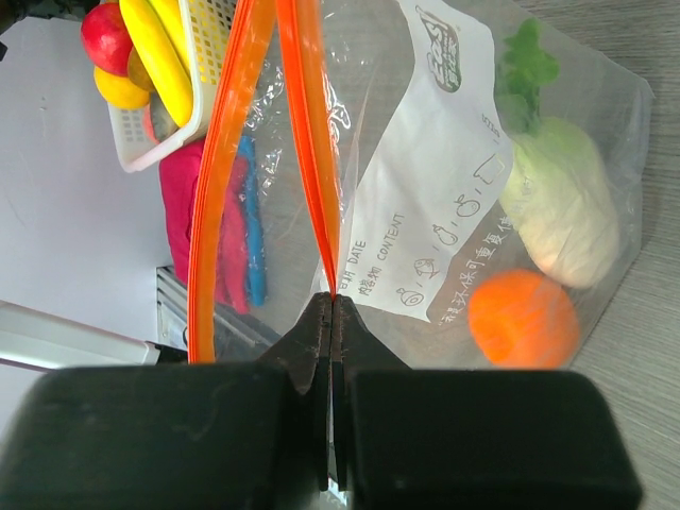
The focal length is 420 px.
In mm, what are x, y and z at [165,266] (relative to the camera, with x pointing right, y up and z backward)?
(-357, -23, -839)

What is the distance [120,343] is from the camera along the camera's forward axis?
20.14 inches

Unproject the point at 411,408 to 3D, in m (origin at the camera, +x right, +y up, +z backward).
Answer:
(0.006, -0.012, -0.033)

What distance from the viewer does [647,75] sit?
0.827ft

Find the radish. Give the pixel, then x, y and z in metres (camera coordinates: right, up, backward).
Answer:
[563, 202], at (0.135, 0.032, -0.252)

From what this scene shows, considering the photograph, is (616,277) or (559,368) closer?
(616,277)

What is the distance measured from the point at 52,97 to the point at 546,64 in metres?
0.678

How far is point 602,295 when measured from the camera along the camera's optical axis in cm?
28.4

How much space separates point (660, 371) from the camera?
0.270 m

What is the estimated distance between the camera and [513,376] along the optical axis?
3.5 cm

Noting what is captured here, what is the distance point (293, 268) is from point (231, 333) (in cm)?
19.4

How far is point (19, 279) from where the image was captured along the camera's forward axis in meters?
0.667

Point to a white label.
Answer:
(436, 202)

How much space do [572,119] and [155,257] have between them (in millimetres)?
763

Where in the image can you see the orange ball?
[523,317]

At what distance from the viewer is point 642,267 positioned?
0.882ft

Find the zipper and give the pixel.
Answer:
[228, 159]

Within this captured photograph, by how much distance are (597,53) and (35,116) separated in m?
0.718

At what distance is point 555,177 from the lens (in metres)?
0.250

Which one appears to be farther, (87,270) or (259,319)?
(87,270)

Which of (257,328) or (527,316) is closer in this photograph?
(527,316)
